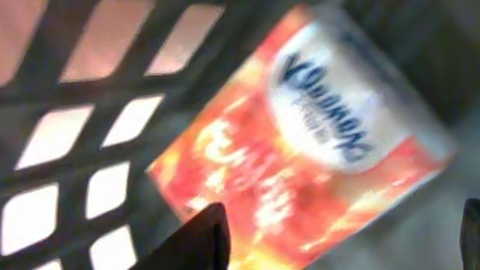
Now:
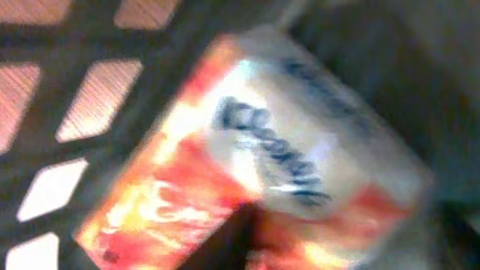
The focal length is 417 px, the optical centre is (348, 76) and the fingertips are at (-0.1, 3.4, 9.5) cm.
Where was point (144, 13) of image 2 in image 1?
out of view
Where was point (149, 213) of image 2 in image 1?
[212, 152]
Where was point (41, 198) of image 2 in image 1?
[124, 127]
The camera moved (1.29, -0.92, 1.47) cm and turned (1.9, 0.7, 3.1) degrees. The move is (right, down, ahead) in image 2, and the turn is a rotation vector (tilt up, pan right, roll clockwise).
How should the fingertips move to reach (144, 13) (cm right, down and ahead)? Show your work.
Same point in image 1: out of view, so can't triangulate
Depth by eye ≈ 9.0 cm
Right of the camera = (x - centre x) · depth / focal length = (144 - 348) · 9.0 / 417 = -4.4 cm
Down from the camera = (y - centre y) · depth / focal length = (13 - 76) · 9.0 / 417 = -1.4 cm
From the fingertips = (right, down, depth) - fingertips = (-4.4, -1.4, 9.0) - (-0.1, 3.4, 9.5) = (-4.3, -4.8, -0.5) cm
Is that point where the fingertips would close? no
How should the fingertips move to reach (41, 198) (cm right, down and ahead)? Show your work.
Same point in image 1: (124, 127)
Lens distortion: small
With the camera's turn undone = (124, 127) rotated by (-1.9, -0.7, -3.1) degrees = (120, 154)
Parallax in x = 120 - 41 = 79 px
Pixels from centre = 120 - 348 = -228 px
Depth = (focal length · move right - pixels from centre · move ahead) / parallax = (417 · 1.29 - (-228) · 1.47) / 79 = (537.93 - (-335.16)) / 79 = 873.09 / 79 = 11.1 cm
Right of the camera = (x - centre x) · depth / focal length = (41 - 348) · 11.1 / 417 = -8.2 cm
Down from the camera = (y - centre y) · depth / focal length = (198 - 76) · 11.1 / 417 = 3.2 cm
From the fingertips = (right, down, depth) - fingertips = (-8.2, 3.2, 11.1) - (-0.1, 3.4, 9.5) = (-8.1, -0.2, 1.6) cm
Is that point where the fingertips would close? no
